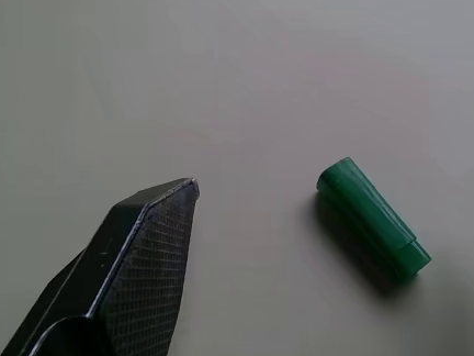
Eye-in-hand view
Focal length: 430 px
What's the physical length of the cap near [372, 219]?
About 3.2 cm, I think.
